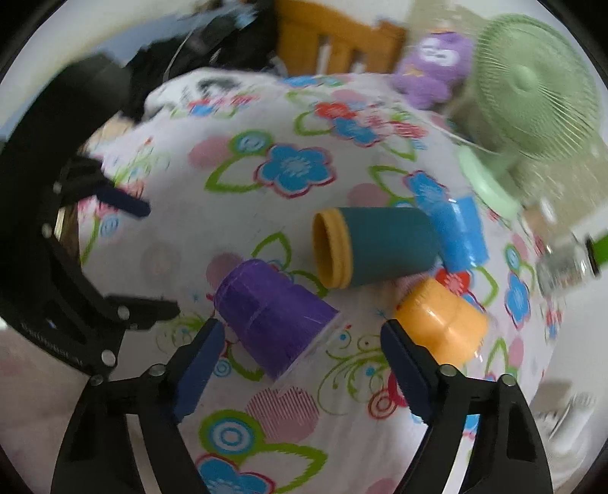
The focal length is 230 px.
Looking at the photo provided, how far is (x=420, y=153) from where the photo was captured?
0.305 meters

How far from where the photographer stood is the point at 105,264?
0.185m

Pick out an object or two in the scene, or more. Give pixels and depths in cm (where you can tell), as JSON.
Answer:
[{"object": "green desk fan", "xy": [532, 84]}, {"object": "orange cup", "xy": [443, 323], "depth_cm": 15.5}, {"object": "purple plush toy", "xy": [433, 65]}, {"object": "blue cup", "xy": [460, 232], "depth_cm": 19.5}]

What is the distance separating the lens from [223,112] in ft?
0.927

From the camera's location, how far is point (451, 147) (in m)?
0.335

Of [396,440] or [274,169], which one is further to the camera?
[274,169]

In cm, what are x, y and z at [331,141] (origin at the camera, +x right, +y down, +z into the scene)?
(3.9, -15.7, 28.1)

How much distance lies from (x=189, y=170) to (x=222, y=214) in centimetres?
8.0

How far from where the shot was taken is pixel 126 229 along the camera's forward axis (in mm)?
202

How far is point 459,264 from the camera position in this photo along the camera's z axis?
0.201m

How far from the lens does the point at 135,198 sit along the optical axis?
6.12 inches

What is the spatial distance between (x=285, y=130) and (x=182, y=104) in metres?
0.316

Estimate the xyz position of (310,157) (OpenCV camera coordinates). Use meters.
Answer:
(0.010, -0.125, 0.265)

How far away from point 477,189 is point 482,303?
0.650ft

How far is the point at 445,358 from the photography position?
15.2 cm

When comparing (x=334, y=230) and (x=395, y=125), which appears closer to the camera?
(x=334, y=230)

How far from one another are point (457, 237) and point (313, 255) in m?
0.149

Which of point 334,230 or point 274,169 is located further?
point 274,169
